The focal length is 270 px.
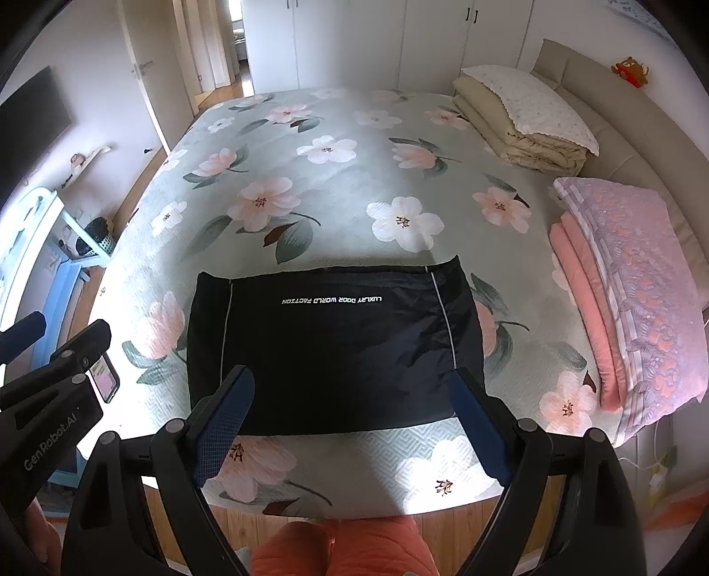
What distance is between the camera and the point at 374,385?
1.408ft

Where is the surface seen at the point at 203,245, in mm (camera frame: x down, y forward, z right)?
(-133, 645, -400)

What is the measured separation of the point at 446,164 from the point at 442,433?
0.842 metres

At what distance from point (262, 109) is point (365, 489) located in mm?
1471

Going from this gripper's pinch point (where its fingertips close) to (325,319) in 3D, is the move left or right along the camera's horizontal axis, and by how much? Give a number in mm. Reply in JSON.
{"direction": "left", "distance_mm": 48}

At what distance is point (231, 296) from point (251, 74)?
211.8 centimetres

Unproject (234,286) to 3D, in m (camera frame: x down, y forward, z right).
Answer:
(-0.016, 0.496, -0.230)

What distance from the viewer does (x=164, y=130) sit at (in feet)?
5.640

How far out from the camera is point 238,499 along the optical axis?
390 millimetres

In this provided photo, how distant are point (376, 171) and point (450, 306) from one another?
1.729ft

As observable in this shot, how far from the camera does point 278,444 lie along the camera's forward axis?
445mm

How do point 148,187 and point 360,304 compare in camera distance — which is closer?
point 360,304

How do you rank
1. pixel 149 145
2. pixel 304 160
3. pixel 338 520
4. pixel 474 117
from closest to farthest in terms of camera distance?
pixel 338 520, pixel 304 160, pixel 474 117, pixel 149 145

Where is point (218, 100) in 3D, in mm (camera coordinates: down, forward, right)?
(-2520, 2544, -1748)

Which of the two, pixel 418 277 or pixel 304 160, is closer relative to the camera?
pixel 418 277

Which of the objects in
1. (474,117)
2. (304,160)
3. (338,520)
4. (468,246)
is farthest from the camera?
(474,117)

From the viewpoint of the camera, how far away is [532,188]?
0.831 metres

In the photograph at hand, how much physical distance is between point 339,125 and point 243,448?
1.105 metres

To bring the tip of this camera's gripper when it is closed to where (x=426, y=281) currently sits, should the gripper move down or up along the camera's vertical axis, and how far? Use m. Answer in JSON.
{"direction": "up", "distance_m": 0.063}

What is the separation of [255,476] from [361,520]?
22.0 centimetres

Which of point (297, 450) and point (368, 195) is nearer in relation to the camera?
point (297, 450)

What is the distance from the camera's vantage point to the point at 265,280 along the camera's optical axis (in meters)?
0.500

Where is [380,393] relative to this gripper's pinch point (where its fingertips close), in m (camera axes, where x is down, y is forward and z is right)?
(0.125, 0.297, 0.044)

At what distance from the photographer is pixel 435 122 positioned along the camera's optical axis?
1.013 meters

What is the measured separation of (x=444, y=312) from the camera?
48.6cm

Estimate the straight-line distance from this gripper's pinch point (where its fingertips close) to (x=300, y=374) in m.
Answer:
0.332

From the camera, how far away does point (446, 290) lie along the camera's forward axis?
1.643 feet
